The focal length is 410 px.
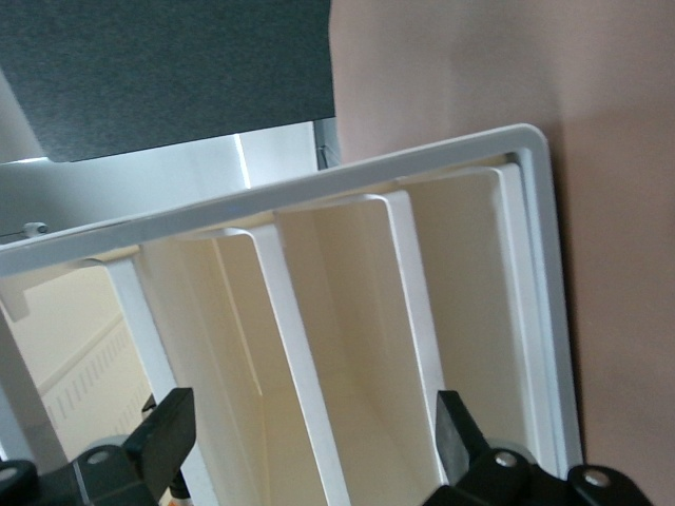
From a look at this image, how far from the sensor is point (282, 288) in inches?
7.68

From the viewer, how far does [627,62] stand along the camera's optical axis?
172 mm

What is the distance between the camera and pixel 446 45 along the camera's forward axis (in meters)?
0.302

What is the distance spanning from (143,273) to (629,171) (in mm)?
227

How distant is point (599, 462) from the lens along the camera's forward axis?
24.3 cm

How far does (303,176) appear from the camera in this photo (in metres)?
0.190

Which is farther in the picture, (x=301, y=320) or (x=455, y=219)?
(x=455, y=219)

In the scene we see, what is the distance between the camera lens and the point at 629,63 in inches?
6.75

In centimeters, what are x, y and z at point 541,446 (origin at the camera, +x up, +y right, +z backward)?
(-11.8, 12.5, -25.3)

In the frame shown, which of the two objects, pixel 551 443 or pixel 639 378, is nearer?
pixel 639 378

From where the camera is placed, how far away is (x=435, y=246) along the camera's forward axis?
24.2cm

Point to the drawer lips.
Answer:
(316, 348)

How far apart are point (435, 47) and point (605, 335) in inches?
9.39

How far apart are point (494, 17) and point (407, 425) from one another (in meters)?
0.285

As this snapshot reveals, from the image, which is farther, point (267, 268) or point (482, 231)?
point (482, 231)

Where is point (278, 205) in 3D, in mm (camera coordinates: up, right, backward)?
(24, -29, -189)

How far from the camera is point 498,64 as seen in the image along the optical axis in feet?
0.823

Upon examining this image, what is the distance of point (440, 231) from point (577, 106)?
0.095 metres
